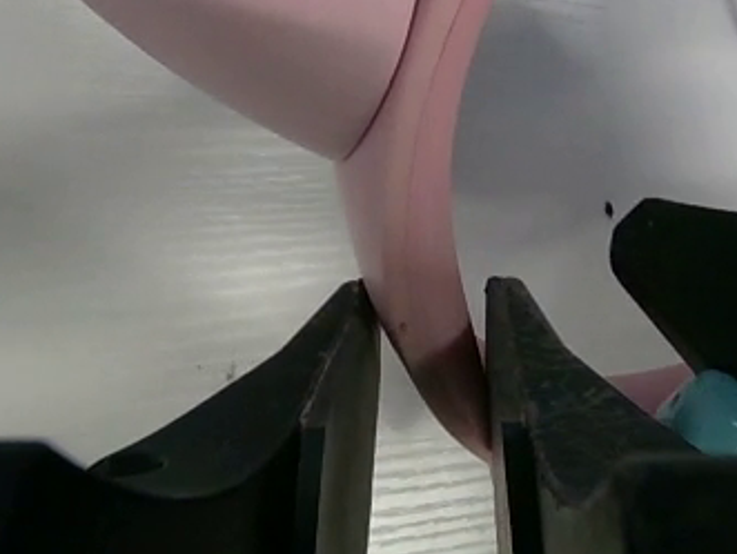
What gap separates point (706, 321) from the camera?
13.1 centimetres

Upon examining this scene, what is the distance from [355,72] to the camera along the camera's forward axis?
0.360 ft

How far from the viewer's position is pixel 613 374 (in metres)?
0.26

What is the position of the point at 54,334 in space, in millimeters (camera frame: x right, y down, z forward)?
(-70, 12, 205)

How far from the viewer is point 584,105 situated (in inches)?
9.59

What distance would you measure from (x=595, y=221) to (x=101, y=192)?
0.13 metres

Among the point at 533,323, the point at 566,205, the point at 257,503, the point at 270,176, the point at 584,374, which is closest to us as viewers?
the point at 257,503

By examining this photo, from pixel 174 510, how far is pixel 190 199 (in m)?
0.16

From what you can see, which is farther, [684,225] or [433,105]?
[684,225]

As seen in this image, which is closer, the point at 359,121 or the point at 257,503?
the point at 257,503

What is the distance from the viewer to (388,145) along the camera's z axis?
0.11 meters

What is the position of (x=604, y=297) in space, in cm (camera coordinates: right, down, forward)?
(7.0, 0.6, 25.2)

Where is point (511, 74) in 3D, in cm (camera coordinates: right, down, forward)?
(3.9, -5.6, 23.5)

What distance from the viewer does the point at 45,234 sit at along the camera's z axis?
20.2 cm

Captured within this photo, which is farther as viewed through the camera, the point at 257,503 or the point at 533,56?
the point at 533,56

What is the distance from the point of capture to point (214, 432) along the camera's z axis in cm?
8.6

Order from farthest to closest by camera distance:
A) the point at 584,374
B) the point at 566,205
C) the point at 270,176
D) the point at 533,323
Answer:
the point at 566,205
the point at 270,176
the point at 533,323
the point at 584,374

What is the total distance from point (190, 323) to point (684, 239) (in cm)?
12.3

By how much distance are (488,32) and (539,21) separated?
1.7 cm

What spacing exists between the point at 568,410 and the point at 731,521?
0.187ft

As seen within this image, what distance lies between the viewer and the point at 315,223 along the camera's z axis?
22.2 centimetres

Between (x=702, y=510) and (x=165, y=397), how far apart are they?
0.634ft

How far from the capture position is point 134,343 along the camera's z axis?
0.21 metres
